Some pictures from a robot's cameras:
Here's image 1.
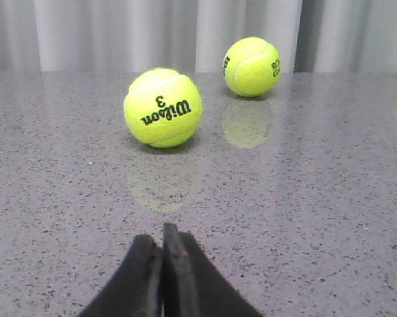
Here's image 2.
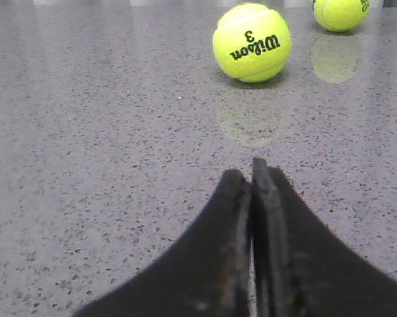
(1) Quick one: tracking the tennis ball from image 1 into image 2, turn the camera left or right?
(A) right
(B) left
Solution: A
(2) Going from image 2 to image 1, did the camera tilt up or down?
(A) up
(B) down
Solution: A
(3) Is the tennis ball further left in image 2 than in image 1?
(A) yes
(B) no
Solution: B
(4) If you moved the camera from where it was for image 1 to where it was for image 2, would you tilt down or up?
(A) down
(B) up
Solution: A
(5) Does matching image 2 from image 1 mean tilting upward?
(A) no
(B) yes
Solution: A
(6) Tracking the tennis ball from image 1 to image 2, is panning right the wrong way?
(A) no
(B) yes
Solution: A
